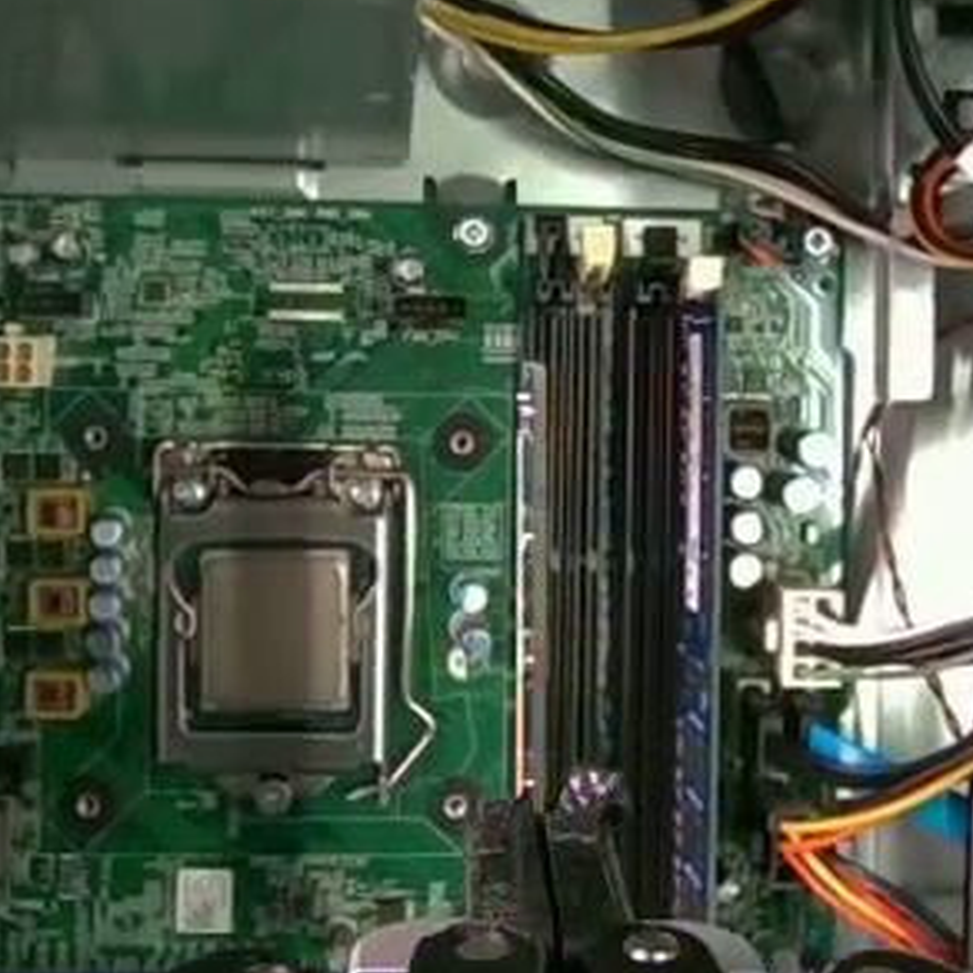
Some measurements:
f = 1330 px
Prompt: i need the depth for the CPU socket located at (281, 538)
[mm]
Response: 266 mm

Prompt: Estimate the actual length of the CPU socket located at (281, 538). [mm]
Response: 67 mm

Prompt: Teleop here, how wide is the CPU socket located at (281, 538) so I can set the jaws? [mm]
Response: 47 mm

